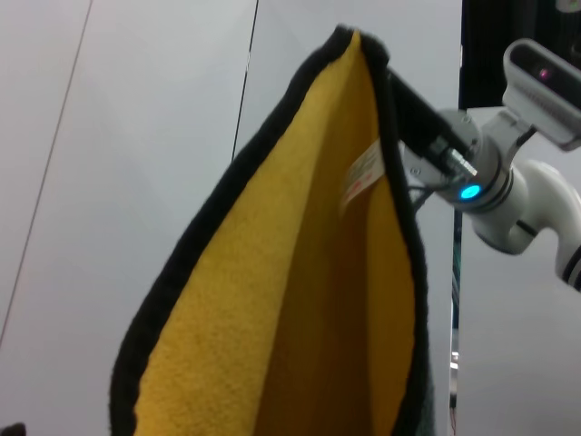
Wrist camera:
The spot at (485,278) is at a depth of 121 cm.
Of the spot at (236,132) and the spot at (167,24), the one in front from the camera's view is the spot at (167,24).
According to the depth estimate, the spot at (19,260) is 60 cm from the camera.
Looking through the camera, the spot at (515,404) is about 110 cm away.
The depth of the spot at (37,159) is 62 cm.
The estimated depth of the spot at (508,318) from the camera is 117 cm.
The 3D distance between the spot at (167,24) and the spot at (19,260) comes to 43 cm.
